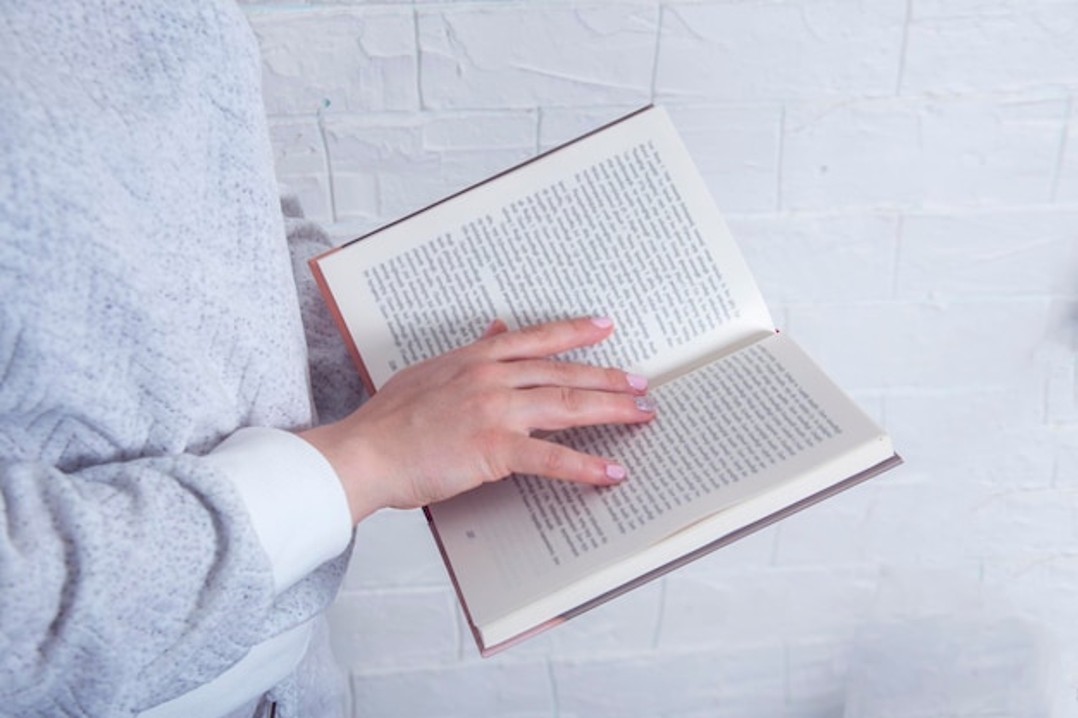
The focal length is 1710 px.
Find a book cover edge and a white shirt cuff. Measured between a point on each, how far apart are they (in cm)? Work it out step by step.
Book cover edge: pixel (679, 560), depth ≈ 79.7 cm
White shirt cuff: pixel (288, 498), depth ≈ 74.7 cm
Gap across the image ≈ 17.8 cm
Depth gap = 79.7 - 74.7 = 5.0 cm
Straight-line distance = sqrt(gap across the image^2 + depth gap^2) = sqrt(17.8^2 + 5.0^2) = 18.5 cm
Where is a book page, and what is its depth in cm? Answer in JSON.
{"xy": [665, 482], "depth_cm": 81.7}
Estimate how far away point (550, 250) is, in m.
0.884
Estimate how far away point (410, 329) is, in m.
0.881
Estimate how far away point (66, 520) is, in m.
0.698
